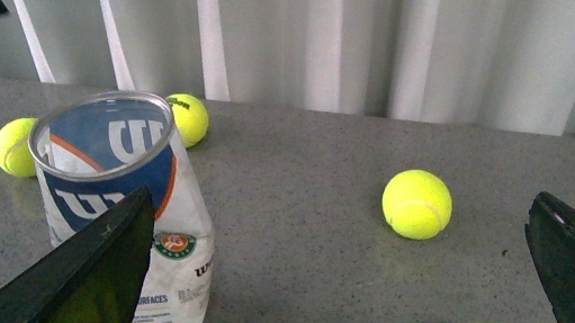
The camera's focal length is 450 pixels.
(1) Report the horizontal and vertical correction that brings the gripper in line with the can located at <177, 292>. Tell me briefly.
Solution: Approximately 8.0 cm to the left and 16.3 cm down.
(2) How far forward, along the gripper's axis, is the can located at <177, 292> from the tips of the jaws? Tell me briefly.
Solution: Around 9.8 cm forward.
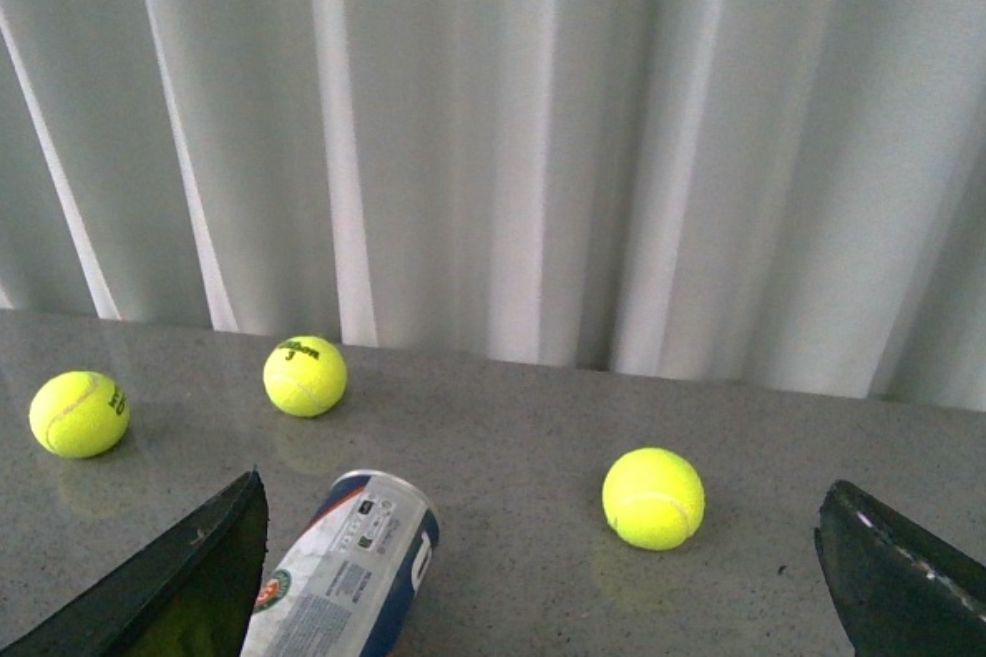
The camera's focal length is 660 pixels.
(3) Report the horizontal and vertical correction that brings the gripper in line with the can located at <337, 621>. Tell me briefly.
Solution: Approximately 7.4 cm to the left and 19.7 cm down.
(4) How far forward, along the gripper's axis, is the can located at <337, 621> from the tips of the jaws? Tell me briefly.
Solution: Around 12.7 cm forward.
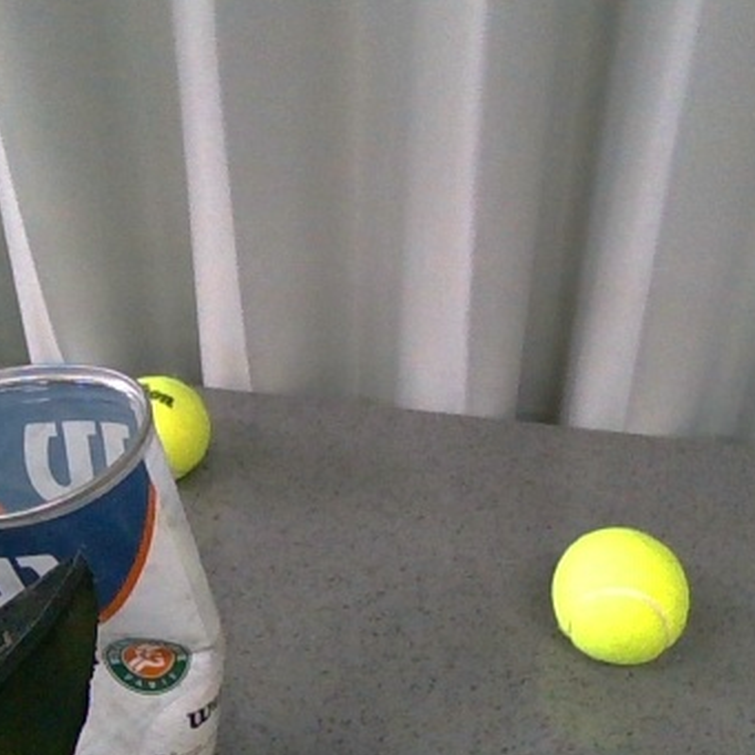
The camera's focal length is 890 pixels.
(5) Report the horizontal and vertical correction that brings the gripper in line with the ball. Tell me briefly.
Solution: Approximately 10.9 cm to the right and 22.8 cm down.
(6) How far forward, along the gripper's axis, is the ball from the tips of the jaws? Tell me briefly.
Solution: Around 24.2 cm forward.
